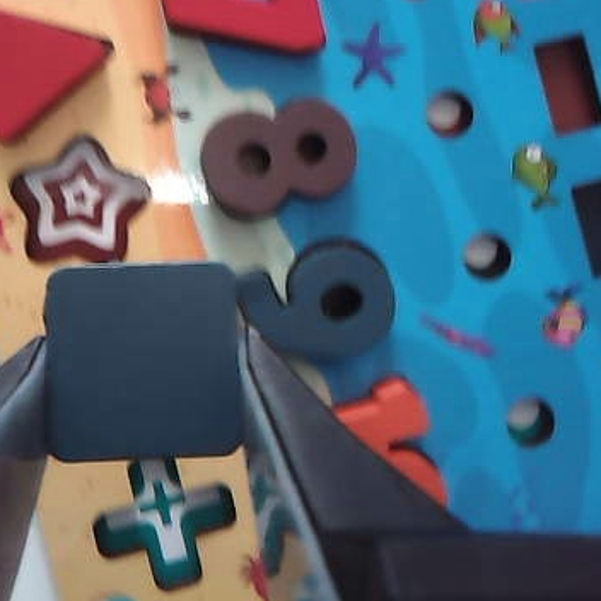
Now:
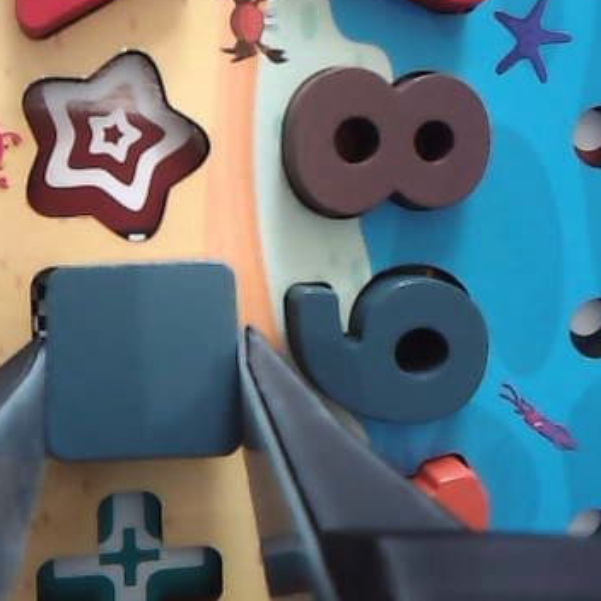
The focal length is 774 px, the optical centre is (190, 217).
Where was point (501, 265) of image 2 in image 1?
[395, 229]
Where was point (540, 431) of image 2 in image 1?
[462, 345]
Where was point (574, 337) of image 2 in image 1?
[470, 267]
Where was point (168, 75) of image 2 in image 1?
[109, 147]
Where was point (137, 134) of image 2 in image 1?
[97, 192]
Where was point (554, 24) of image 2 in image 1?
[389, 42]
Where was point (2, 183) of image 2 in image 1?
[8, 249]
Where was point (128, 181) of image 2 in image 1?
[99, 227]
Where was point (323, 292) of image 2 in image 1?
[257, 277]
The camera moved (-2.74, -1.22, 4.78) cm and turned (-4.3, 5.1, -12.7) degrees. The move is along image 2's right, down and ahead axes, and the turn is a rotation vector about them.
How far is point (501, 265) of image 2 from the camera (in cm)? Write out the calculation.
Same point in image 1: (395, 229)
Lens distortion: small
With the camera's turn undone = (395, 229) rotated by (4.3, -5.1, 12.7) degrees = (322, 208)
Shift in x = 322 - 501 = -179 px
Pixels from centre = 322 - 190 = 132 px
Depth = (focal length * move right - pixels from centre * move ahead) / shift = (774 * (-2.74) - 132 * 4.78) / (-179) = (-2120.76 - 630.96) / (-179) = -2751.72 / (-179) = 15.4 cm
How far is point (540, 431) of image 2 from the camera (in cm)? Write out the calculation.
Same point in image 1: (462, 345)
Lens distortion: small
With the camera's turn undone = (462, 345) rotated by (4.3, -5.1, 12.7) degrees = (358, 331)
Shift in x = 358 - 540 = -182 px
Pixels from centre = 358 - 190 = 168 px
Depth = (focal length * move right - pixels from centre * move ahead) / shift = (774 * (-2.74) - 168 * 4.78) / (-182) = (-2120.76 - 803.04) / (-182) = -2923.8 / (-182) = 16.1 cm
